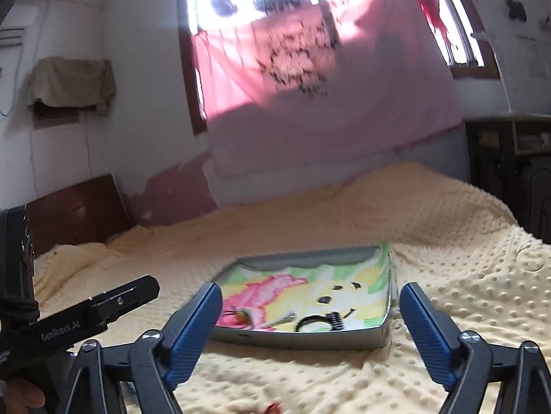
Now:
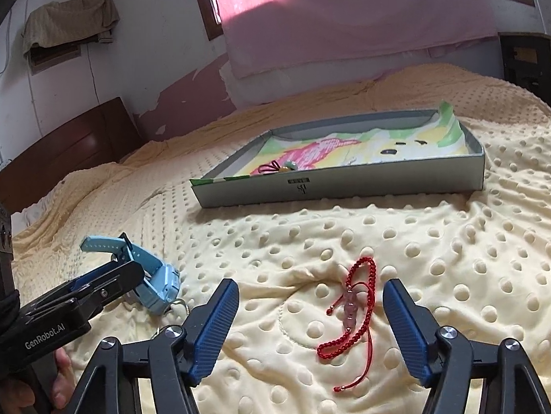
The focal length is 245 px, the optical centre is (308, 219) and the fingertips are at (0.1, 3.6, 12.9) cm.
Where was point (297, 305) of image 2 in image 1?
out of view
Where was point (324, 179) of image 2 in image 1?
[262, 337]
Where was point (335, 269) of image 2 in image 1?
[258, 407]
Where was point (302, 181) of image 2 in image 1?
[247, 336]
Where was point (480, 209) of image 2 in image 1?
[371, 368]
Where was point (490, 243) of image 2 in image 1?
[365, 399]
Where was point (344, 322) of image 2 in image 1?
out of view
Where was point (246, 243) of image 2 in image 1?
[208, 376]
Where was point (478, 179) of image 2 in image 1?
[378, 342]
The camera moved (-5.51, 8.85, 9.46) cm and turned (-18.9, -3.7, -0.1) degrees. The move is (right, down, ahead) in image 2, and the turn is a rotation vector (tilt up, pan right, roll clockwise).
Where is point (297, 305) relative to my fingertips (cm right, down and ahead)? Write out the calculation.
Same point in image 1: out of view, so can't triangulate
Depth ≈ 14.7 cm
Right of the camera ≈ -0.7 cm
Down from the camera ≈ 5.4 cm
From the fingertips = (right, down, depth) − fingertips = (-0.7, 5.4, 14.7) − (0.1, 3.6, 12.9) = (-0.8, 1.8, 1.8) cm
Would the fingertips close on that exact spot? no
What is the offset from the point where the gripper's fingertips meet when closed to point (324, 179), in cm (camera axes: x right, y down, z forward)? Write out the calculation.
Same point in image 1: (262, 337)
Lens distortion: too large to triangulate
Depth ≈ 23.0 cm
Right of the camera = (x − centre x) × depth ÷ focal length = (324 − 308) × 23.0 ÷ 245 = 1.5 cm
Down from the camera = (y − centre y) × depth ÷ focal length = (179 − 219) × 23.0 ÷ 245 = -3.8 cm
From the fingertips = (right, down, depth) − fingertips = (1.5, -3.8, 23.0) − (0.1, 3.6, 12.9) = (1.4, -7.4, 10.1) cm
Would the fingertips close on that exact spot? no
